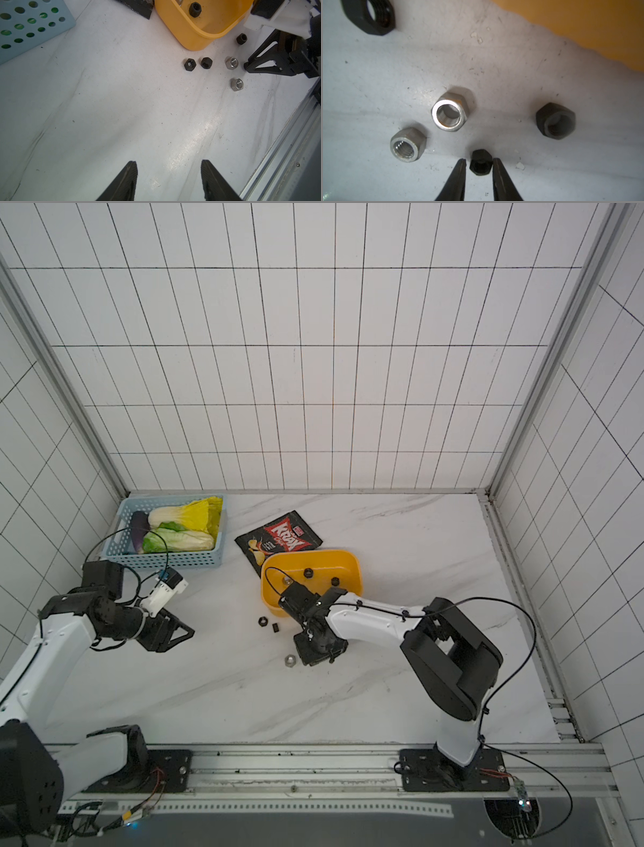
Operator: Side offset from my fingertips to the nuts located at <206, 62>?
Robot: Right: 9 cm.
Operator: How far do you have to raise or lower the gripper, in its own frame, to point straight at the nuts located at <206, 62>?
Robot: Up: 5 cm.
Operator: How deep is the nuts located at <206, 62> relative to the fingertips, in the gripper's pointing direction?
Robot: Approx. 18 cm.
